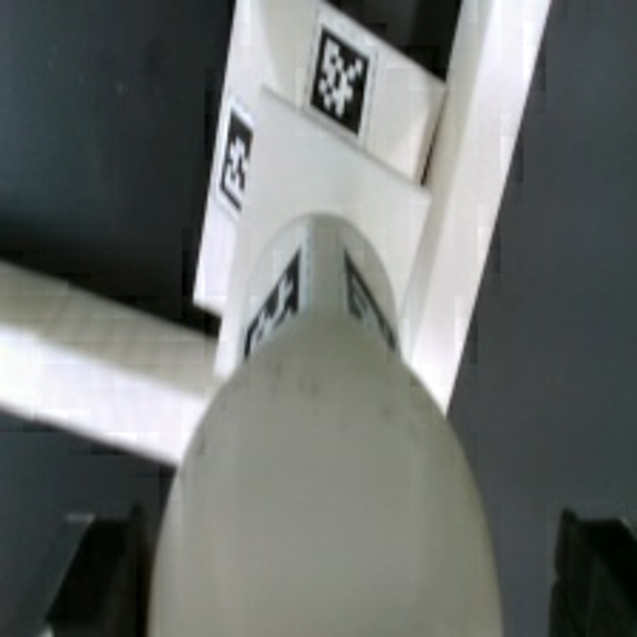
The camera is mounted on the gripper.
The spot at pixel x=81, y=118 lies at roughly 0.19 m from the camera.
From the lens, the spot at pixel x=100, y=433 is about 0.19 m away.
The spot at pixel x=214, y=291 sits 0.19 m from the camera.
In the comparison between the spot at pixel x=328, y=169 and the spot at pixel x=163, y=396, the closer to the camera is the spot at pixel x=328, y=169.
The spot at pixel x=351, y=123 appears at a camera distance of 0.18 m.
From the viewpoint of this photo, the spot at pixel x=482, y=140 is 0.17 m away.
